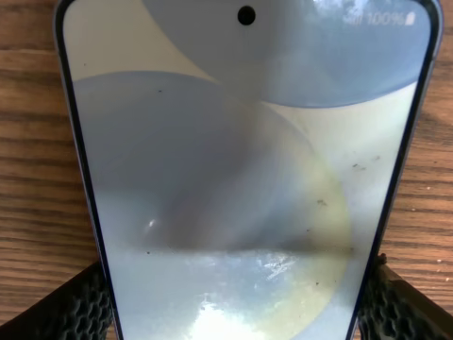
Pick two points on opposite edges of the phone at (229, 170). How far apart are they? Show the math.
Real span ≈ 7.3 cm
Edges: (82, 170), (401, 170)
Span in pixels = 401 - 82 = 319 px
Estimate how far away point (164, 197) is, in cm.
7.3
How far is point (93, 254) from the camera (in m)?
0.094
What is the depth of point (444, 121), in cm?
7.6
